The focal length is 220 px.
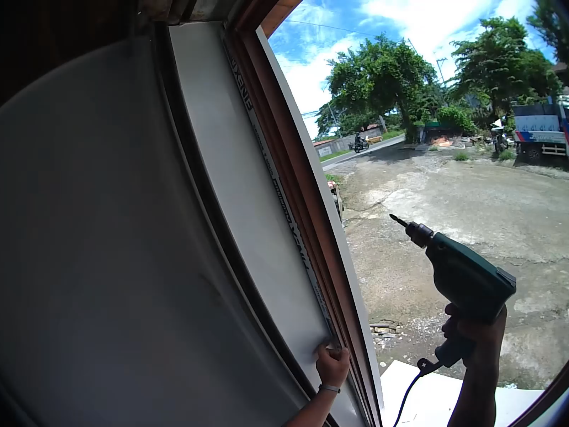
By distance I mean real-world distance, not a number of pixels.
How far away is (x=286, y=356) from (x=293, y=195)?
0.34 meters

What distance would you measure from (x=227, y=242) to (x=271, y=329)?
7.55 inches

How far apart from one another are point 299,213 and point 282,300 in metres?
0.19

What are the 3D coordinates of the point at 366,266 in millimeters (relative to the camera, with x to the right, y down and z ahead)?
(1210, 787, 3015)

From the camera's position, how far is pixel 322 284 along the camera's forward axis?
1.478 feet

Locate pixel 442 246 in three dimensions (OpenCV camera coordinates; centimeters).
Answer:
(19.7, 4.2, 22.0)

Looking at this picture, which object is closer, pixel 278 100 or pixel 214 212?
pixel 214 212

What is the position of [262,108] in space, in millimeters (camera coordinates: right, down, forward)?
(-43, -205, 395)

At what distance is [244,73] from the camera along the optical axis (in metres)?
0.38

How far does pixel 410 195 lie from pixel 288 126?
5.49 m

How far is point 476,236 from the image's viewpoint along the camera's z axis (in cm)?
232.5

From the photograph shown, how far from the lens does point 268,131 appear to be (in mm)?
399

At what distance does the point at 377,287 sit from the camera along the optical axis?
8.168 feet

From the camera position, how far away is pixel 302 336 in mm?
466

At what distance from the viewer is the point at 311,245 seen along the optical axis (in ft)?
1.44

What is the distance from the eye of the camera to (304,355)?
1.525 ft

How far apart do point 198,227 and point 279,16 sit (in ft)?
3.34

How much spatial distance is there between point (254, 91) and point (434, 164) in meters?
7.66

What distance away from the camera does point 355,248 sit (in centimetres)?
366.6
